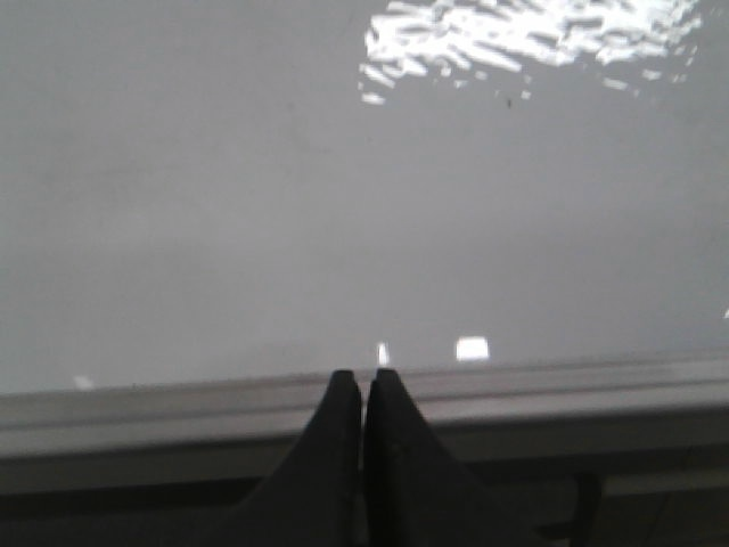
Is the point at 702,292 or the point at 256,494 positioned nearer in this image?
the point at 256,494

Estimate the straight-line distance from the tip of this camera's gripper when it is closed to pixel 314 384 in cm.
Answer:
7.0

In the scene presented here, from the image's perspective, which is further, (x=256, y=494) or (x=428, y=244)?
(x=428, y=244)

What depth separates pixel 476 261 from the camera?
0.190 m

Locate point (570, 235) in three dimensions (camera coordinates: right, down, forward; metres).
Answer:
(0.070, -0.005, 0.192)

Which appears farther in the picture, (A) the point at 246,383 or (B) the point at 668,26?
(B) the point at 668,26

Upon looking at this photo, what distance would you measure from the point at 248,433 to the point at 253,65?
12.1cm

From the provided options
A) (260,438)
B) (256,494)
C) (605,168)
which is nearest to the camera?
(256,494)

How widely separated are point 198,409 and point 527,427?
10.5 cm

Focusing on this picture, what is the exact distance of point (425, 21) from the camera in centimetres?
19.9

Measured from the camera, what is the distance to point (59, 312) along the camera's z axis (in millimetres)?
181

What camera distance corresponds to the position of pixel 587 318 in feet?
0.622

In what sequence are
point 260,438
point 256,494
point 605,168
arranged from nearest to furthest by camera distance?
point 256,494 → point 260,438 → point 605,168

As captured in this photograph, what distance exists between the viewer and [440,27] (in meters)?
0.199

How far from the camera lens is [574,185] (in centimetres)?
19.4

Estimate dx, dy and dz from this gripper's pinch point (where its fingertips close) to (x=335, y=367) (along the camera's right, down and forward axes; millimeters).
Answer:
(-9, 5, 68)

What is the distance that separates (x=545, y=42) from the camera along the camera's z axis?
0.656ft

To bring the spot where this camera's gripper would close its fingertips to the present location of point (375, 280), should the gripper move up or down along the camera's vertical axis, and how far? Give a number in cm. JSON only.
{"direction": "up", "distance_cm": 2.3}

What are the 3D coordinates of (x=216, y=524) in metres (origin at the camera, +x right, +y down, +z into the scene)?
(-0.017, 0.031, 0.064)

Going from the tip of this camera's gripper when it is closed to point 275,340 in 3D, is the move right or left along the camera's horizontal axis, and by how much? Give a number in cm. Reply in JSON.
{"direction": "left", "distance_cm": 2.9}

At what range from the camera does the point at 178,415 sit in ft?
0.577

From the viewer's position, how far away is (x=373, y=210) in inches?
7.51

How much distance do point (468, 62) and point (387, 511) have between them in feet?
0.537

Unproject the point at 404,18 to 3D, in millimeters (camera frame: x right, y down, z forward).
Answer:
(14, -82, 199)

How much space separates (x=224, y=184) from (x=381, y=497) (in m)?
0.131

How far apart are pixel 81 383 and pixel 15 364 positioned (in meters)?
0.021

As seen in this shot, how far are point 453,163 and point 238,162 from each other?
73mm
